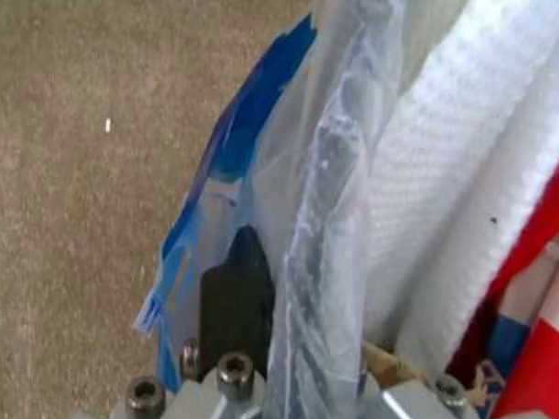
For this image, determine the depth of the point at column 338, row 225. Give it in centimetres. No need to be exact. 10 centimetres
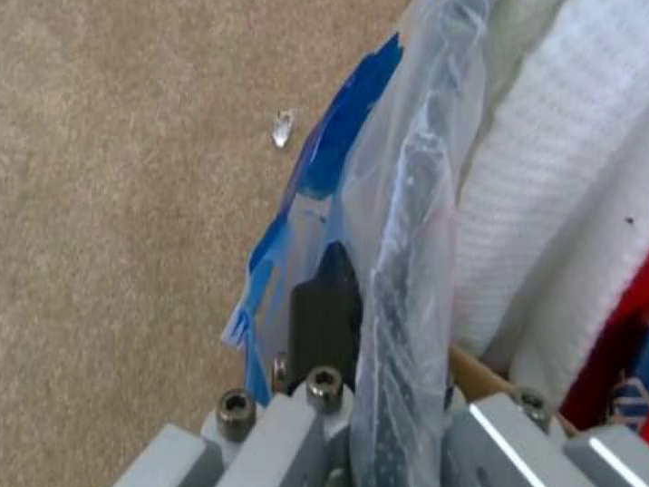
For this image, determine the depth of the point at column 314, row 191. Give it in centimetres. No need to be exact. 17 centimetres
